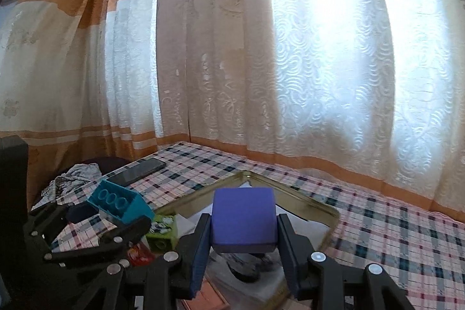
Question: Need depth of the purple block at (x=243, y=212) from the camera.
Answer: 114 millimetres

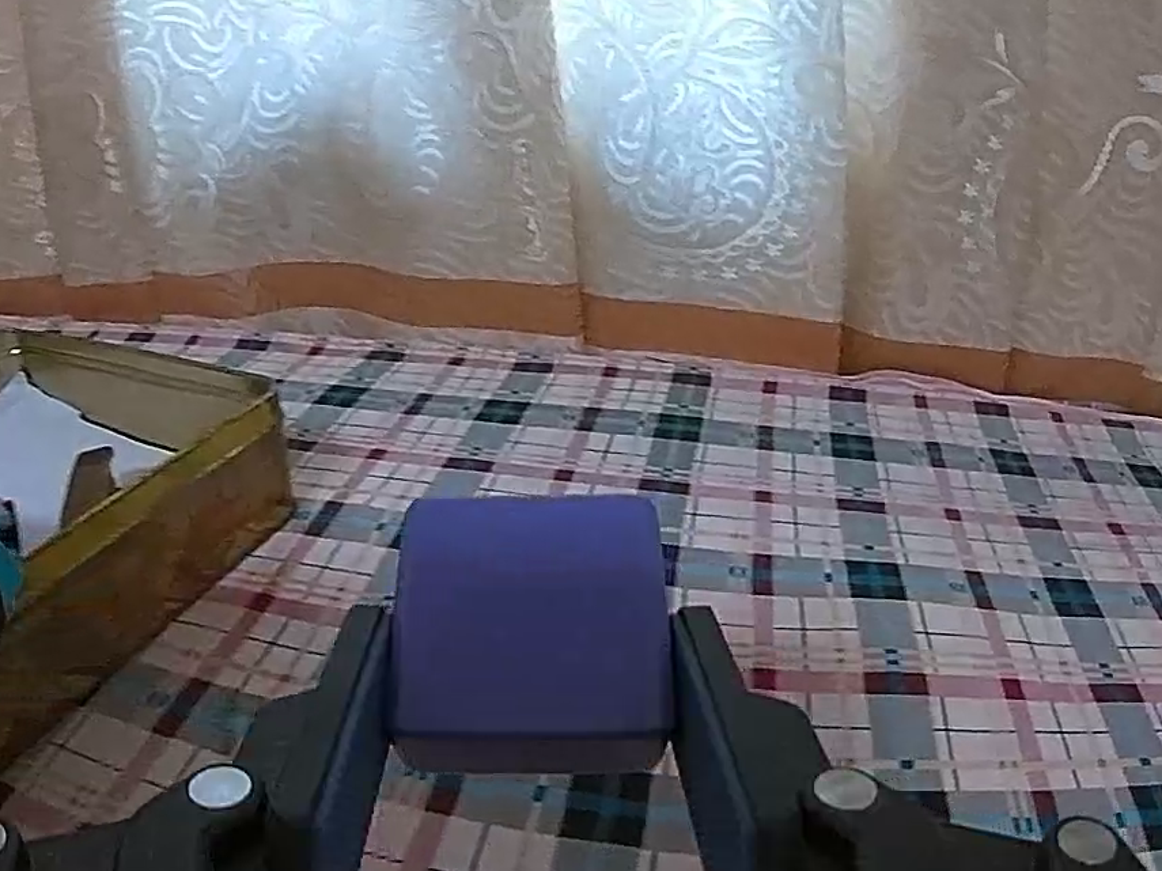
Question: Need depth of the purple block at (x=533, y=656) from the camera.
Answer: 109 millimetres

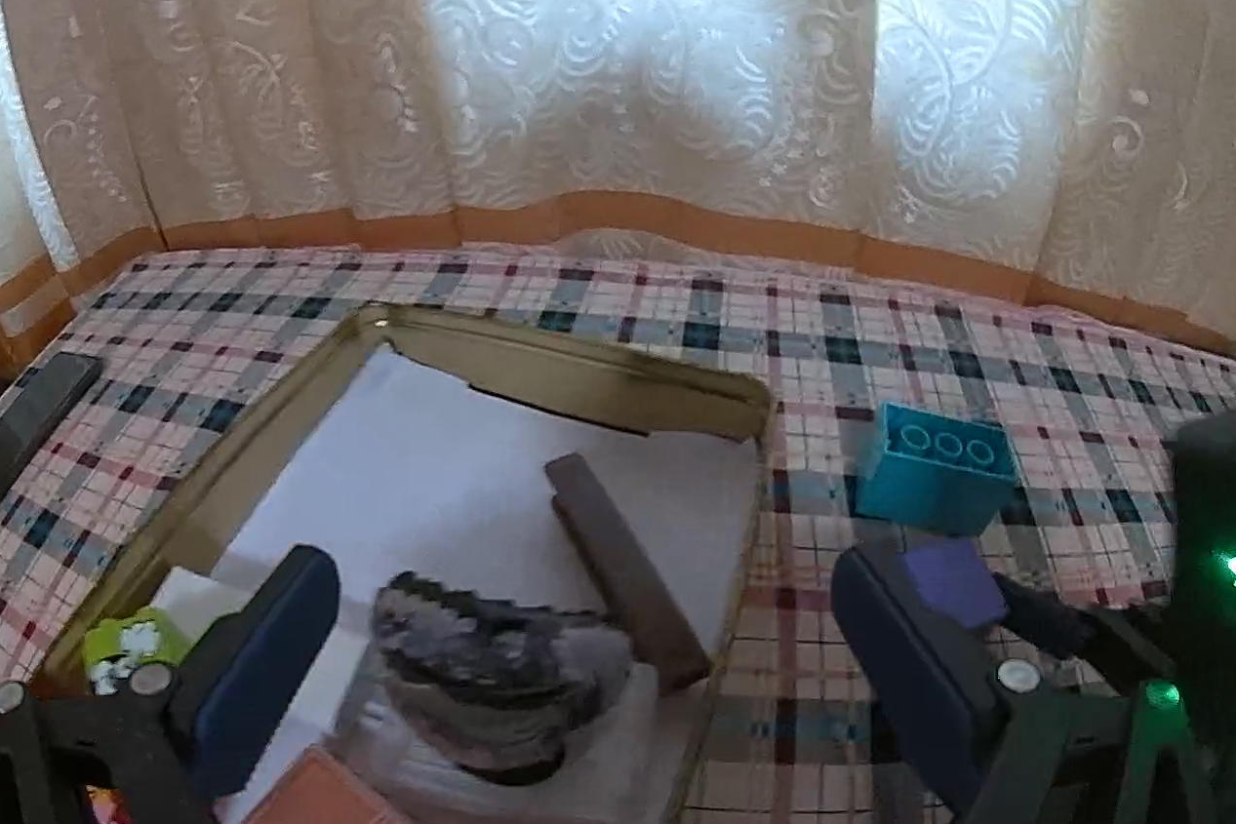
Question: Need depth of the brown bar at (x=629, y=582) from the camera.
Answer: 183 millimetres

